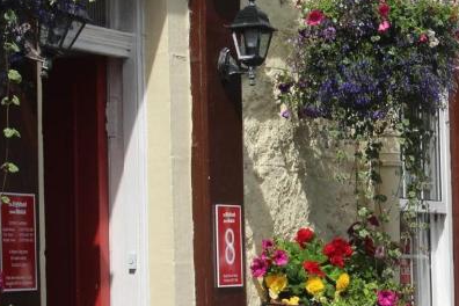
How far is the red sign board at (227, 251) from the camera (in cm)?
762.1
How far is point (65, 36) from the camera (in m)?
5.883
